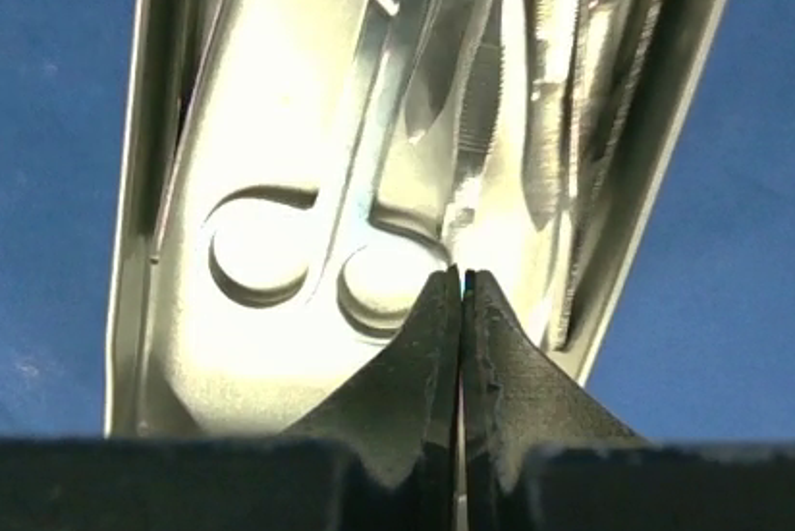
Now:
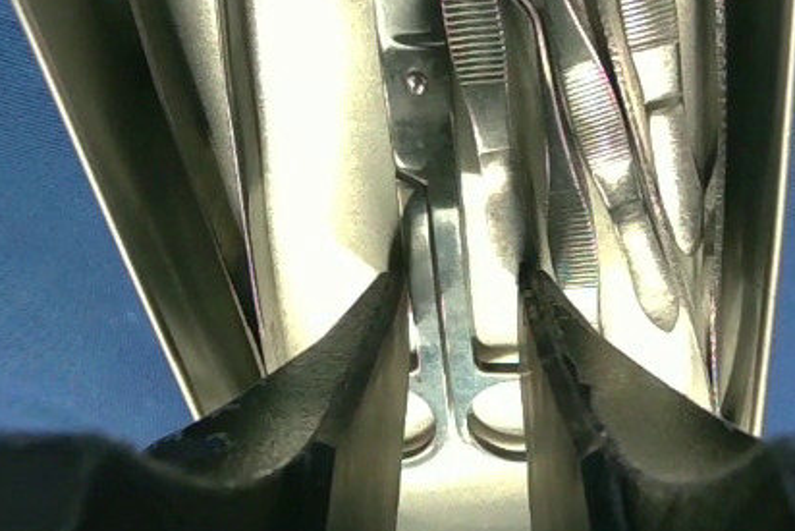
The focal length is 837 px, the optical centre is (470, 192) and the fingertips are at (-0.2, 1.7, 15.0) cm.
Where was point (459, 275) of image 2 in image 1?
[382, 122]
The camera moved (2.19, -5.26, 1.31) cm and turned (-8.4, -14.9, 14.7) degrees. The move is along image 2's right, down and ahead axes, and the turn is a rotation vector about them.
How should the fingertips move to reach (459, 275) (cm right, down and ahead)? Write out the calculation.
Same point in image 1: (382, 122)
Lens distortion: small
Without the rotation = (382, 122) rotated by (8.4, 14.9, -14.7) degrees = (568, -7)
Shift in y = -7 − 275 = -282 px
Pixels from centre = -7 − 192 = -199 px
Depth = (focal length × move down − pixels from centre × move ahead) ÷ shift = (837 × (-5.26) − (-199) × 1.31) ÷ (-282) = (-4402.62 − (-260.69)) ÷ (-282) = -4141.93 ÷ (-282) = 14.7 cm
Right of the camera = (x − centre x) × depth ÷ focal length = (459 − 470) × 14.7 ÷ 837 = -0.2 cm
Down from the camera = (y − centre y) × depth ÷ focal length = (275 − 192) × 14.7 ÷ 837 = 1.5 cm
From the fingertips = (right, down, depth) − fingertips = (-0.2, 1.5, 14.7) − (-0.2, 1.7, 15.0) = (0.0, -0.2, -0.3) cm
If I closed now, would that point be between the fingertips? yes
